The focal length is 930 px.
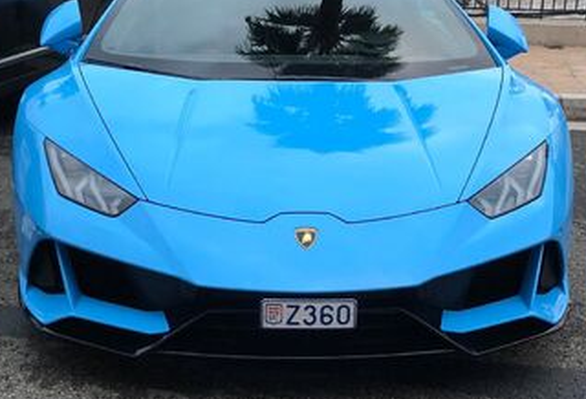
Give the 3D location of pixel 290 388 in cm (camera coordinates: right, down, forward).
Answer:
(-1, 66, 326)

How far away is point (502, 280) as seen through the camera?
124 inches

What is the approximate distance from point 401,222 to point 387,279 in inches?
8.7

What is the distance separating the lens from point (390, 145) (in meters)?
3.31

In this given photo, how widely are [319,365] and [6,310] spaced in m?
1.55

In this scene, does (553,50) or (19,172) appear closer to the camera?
(19,172)

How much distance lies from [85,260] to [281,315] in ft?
2.31

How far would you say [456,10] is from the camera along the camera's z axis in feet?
14.9

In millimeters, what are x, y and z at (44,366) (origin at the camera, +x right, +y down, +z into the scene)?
(-903, 609, 3400)

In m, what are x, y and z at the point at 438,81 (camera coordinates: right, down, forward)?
(0.60, -0.49, 3.85)

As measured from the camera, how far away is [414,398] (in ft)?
10.6

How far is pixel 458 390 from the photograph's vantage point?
3.29 metres

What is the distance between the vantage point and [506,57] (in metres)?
4.68

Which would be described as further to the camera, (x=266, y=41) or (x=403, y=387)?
(x=266, y=41)

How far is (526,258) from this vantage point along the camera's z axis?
10.3 feet

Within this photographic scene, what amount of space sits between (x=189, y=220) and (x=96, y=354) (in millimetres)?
796

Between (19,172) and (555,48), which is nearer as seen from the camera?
(19,172)

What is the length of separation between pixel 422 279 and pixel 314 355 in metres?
0.42

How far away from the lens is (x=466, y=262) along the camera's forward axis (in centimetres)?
298

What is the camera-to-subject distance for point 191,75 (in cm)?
382

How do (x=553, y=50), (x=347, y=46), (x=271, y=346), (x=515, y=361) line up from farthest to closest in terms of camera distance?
(x=553, y=50) → (x=347, y=46) → (x=515, y=361) → (x=271, y=346)

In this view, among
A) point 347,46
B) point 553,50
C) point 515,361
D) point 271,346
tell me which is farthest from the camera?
point 553,50

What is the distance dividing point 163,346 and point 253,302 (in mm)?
350
